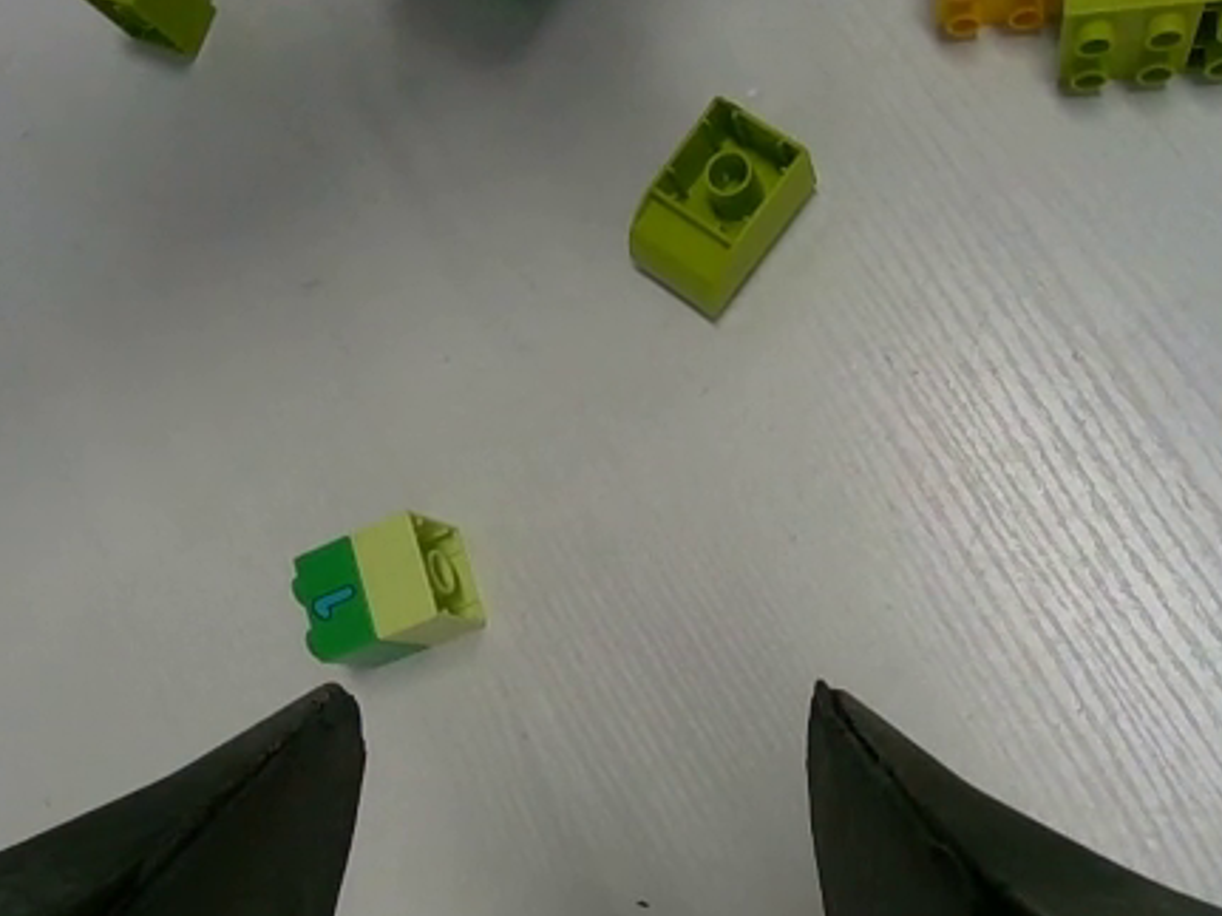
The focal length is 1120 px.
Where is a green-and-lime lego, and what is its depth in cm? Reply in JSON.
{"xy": [387, 591], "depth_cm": 30.5}
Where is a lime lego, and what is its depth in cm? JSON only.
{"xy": [724, 199], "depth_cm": 29.8}
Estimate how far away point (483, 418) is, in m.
0.337
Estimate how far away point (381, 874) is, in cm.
33.0
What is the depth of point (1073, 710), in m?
0.278
